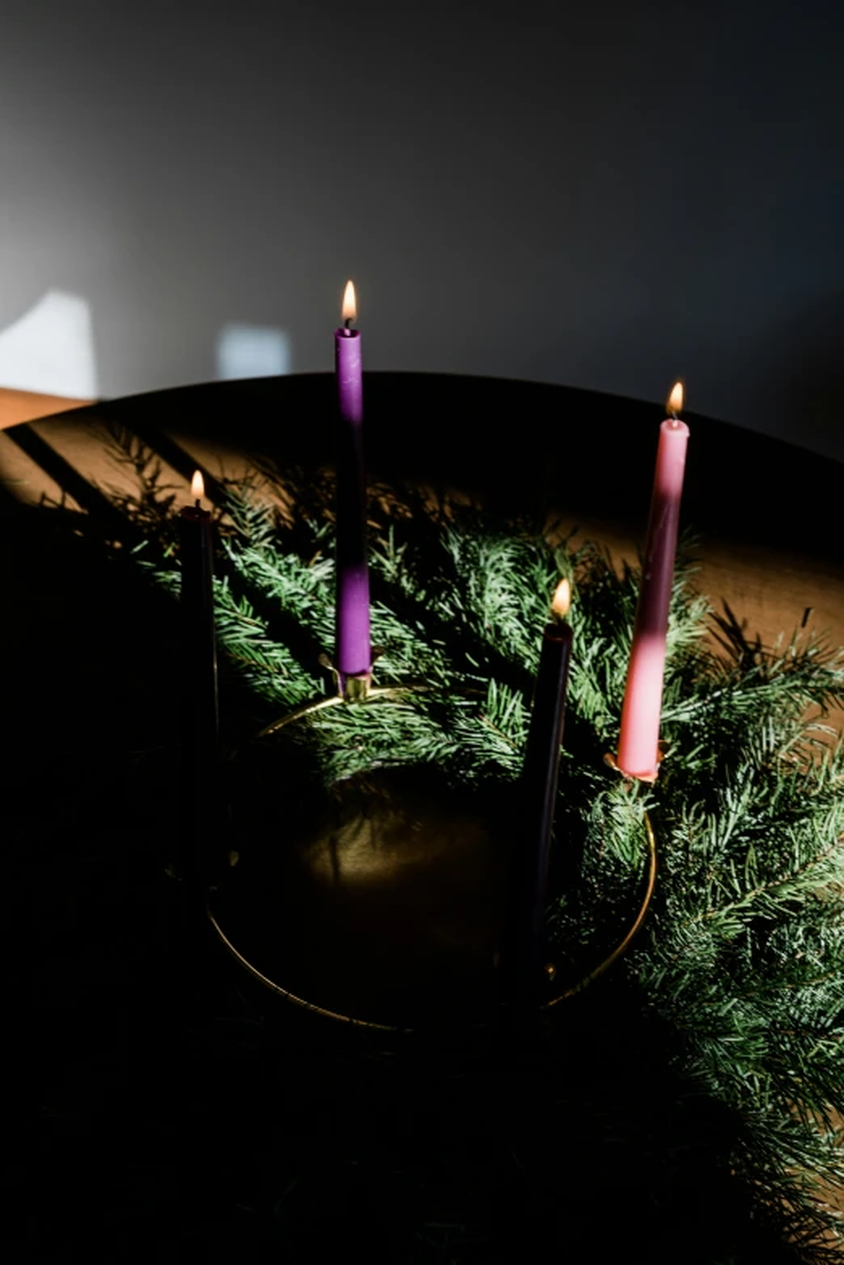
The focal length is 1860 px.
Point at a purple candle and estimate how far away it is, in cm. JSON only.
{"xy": [351, 514], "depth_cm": 121.4}
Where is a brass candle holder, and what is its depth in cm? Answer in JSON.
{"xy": [390, 902], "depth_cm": 113.3}
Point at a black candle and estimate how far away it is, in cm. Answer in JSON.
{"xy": [198, 703], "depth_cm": 99.1}
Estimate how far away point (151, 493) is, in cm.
150.9
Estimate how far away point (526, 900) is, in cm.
92.0
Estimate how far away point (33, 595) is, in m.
1.385
